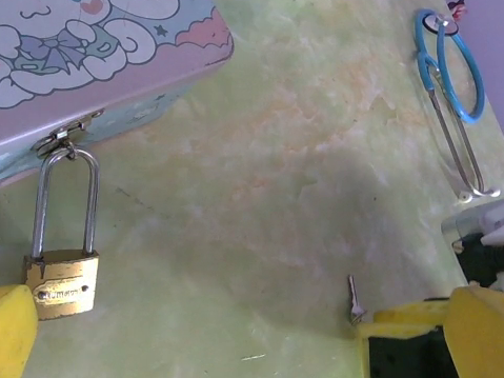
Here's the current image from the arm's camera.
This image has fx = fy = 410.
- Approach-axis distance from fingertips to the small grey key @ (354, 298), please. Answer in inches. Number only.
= 5.4
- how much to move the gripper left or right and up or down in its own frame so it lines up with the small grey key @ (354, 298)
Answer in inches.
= right 3.2, then down 6.3
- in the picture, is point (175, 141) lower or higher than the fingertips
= higher
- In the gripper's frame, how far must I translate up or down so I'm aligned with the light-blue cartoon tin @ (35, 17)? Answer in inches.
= up 1.7
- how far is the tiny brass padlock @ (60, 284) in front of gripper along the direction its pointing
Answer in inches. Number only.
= 2.0
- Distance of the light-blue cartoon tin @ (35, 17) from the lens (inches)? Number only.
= 5.7
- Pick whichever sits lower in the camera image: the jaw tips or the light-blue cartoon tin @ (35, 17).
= the jaw tips
